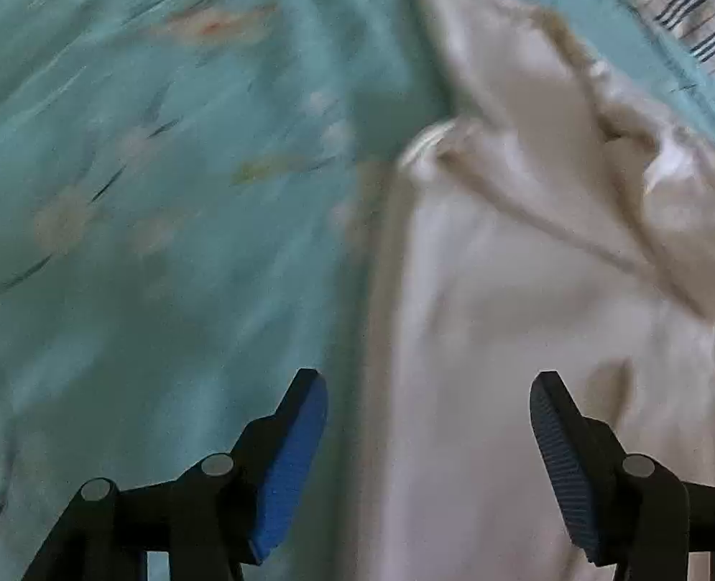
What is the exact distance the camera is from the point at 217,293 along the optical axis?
15.2 centimetres

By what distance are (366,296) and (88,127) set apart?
0.140 m

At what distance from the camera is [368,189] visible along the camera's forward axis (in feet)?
0.648

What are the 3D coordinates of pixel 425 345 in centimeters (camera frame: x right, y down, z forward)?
(2.4, 2.0, 15.9)

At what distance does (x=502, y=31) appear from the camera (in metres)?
0.288

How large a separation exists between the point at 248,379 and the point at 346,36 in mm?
206

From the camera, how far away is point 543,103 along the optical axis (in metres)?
0.271

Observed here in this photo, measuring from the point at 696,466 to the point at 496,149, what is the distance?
0.212 meters

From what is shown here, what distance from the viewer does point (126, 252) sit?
0.476 feet

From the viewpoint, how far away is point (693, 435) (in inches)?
7.51

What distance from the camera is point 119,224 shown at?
5.82 inches

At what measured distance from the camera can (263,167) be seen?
182 mm

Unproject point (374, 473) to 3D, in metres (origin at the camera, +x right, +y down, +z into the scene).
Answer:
(0.004, 0.059, 0.136)

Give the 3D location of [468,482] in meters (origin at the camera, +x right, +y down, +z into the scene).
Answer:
(0.037, 0.068, 0.143)

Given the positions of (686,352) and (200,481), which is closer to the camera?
(200,481)

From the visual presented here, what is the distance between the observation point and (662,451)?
0.177m

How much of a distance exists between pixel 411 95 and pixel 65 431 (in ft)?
0.768

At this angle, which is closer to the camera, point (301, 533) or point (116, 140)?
point (301, 533)

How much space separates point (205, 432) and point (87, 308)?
0.058 metres

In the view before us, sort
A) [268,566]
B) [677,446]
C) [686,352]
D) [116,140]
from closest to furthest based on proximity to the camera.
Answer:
[268,566]
[116,140]
[677,446]
[686,352]

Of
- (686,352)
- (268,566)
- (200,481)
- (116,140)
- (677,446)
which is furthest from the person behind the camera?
(686,352)

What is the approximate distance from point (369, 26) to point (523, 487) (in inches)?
10.66

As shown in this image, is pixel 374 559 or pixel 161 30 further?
pixel 161 30
